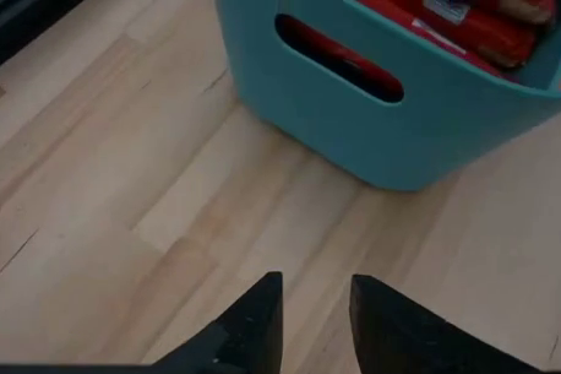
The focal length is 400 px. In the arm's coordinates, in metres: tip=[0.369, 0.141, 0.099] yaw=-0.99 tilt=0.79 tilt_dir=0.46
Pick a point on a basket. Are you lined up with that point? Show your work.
Basket: at (407, 117)
Spot straight below the gripper: (282, 346)
Offset right in the picture ~ 0.045 m
Offset up in the picture ~ 0.085 m
Picture right, in the arm's axes = (cos(yaw), sin(yaw)) = (cos(-0.99), sin(-0.99)) = (0.549, -0.836)
Picture up, in the arm's axes = (-sin(yaw), cos(yaw)) = (0.836, 0.549)
Move = offset right * picture right + offset up * picture up = 0.045 * (0.549, -0.836) + 0.085 * (0.836, 0.549) = (0.096, 0.009) m
New position = tip + move = (0.369, 0.141) + (0.096, 0.009) = (0.465, 0.150) m
Length of the move = sqrt(0.096**2 + 0.009**2) = 0.096 m
Lined up (within 0.02 m)? 0.096 >= 0.02, so no
